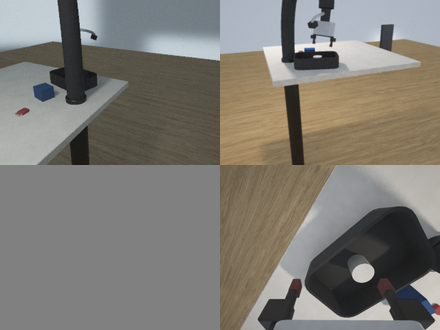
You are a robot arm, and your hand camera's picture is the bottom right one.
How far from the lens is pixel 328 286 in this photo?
10.29 inches

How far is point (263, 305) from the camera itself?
0.922ft

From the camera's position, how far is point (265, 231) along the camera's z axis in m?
1.024

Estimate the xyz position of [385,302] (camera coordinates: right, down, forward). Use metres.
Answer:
(0.173, 0.171, 0.294)

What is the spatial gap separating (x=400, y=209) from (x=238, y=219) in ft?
4.448

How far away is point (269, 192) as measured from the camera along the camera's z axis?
0.901 m

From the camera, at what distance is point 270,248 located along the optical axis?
1089 millimetres

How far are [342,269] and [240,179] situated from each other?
1242mm

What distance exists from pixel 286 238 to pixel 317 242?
0.953 m

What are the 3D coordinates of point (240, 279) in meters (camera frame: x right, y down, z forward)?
(-1.164, 0.419, 1.214)

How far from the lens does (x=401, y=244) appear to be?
0.228 meters

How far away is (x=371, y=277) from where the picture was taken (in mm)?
200

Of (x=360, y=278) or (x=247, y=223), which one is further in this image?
(x=247, y=223)

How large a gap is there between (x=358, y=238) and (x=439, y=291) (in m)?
0.313

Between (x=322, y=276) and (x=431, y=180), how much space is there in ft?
1.006

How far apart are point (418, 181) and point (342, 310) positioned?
12.71 inches

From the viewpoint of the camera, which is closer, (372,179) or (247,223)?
(372,179)

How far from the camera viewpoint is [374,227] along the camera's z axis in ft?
0.695

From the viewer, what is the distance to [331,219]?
205 millimetres

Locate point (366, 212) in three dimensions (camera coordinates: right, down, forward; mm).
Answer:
(78, -73, 204)
